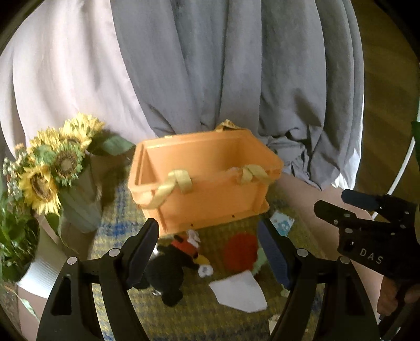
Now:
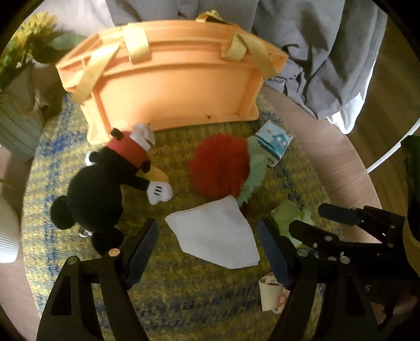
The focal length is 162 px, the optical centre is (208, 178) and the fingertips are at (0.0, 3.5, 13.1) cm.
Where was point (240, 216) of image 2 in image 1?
[254, 281]
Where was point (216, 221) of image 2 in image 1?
[239, 285]
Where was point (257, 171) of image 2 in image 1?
[262, 256]
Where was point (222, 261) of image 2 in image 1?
[243, 307]
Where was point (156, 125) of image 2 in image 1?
[198, 225]
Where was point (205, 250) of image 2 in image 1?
[232, 301]
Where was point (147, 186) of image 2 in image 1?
[198, 267]
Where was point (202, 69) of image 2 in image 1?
[226, 190]
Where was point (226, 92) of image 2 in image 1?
[243, 199]
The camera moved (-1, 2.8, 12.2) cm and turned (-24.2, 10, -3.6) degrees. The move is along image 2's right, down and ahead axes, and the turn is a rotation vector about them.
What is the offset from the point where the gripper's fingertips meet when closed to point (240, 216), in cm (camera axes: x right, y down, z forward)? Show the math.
In image 1: (254, 281)
Lens distortion: too large to triangulate
Depth by eye ≈ 15.8 cm
Right of the camera ≈ 3.2 cm
Down from the camera ≈ 3.9 cm
Offset = (right, down, depth) − fingertips = (3.2, 3.9, 15.8) − (0.0, 3.5, 13.1) = (3.2, 0.4, 2.7) cm
Would the fingertips close on that exact spot? no
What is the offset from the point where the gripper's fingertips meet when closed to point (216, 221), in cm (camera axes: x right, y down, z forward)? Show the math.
In image 1: (239, 285)
Lens distortion: too large to triangulate
Depth by eye ≈ 14.7 cm
Right of the camera = (x − centre x) × depth ÷ focal length = (216 − 208) × 14.7 ÷ 162 = 0.7 cm
Down from the camera = (y − centre y) × depth ÷ focal length = (221 − 178) × 14.7 ÷ 162 = 3.9 cm
Offset = (right, down, depth) − fingertips = (0.7, 3.9, 14.7) − (0.0, 3.5, 13.1) = (0.7, 0.4, 1.6) cm
Would the fingertips close on that exact spot? maybe
